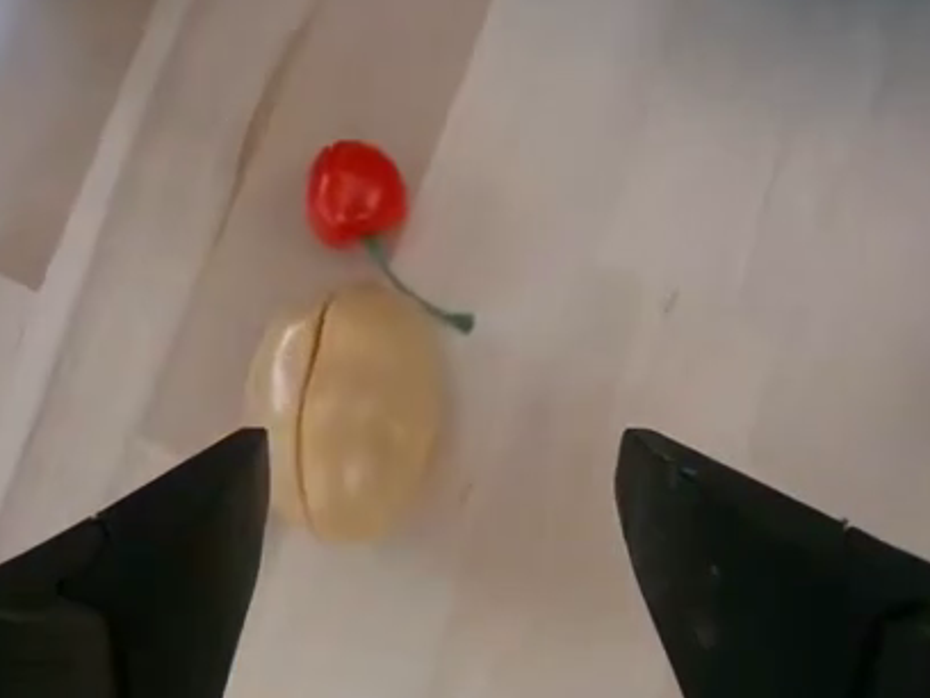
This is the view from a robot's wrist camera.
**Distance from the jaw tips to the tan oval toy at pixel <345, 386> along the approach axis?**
3.8 centimetres

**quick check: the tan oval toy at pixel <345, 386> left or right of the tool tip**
left

